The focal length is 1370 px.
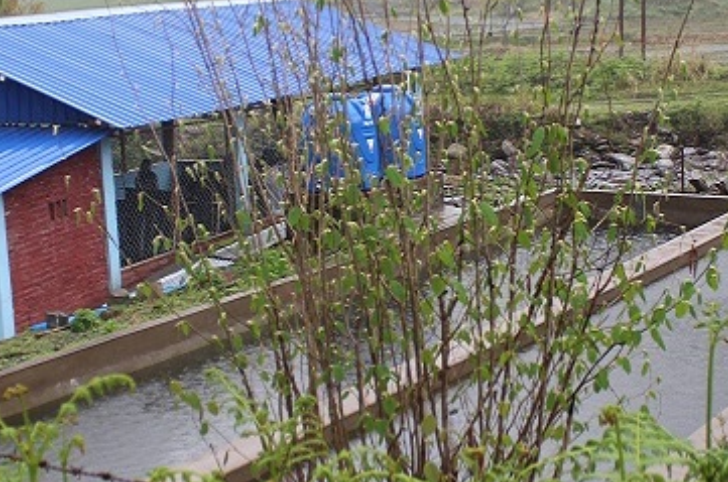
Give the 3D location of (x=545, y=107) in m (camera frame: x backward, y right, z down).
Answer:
(-4.14, 0.55, -0.41)

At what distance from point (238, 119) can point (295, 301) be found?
2.08 ft

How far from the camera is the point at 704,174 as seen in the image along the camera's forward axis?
20.1 metres

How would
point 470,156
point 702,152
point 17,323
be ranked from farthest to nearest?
point 702,152 > point 17,323 > point 470,156

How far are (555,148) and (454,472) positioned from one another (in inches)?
39.7

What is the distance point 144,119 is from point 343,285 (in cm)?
1022

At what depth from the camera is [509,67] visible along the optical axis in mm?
28640

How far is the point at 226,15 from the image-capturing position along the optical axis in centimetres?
1836

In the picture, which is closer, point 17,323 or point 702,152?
point 17,323

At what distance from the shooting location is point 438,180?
4.46 meters

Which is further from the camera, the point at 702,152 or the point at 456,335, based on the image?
the point at 702,152

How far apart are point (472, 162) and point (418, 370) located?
0.69m

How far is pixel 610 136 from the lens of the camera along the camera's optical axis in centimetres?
2207

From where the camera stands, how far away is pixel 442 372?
4.23 m

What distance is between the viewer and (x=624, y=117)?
22104mm

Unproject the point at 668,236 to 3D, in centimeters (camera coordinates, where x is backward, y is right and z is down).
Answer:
(-1605, 362, -5)

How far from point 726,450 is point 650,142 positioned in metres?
1.26

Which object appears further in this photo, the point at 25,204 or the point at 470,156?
the point at 25,204

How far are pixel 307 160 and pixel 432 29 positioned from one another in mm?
688

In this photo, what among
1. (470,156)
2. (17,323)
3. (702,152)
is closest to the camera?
(470,156)

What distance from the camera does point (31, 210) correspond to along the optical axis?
541 inches

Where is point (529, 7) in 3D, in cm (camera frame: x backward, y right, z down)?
(-463, 57, -80)

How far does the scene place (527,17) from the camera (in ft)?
15.8
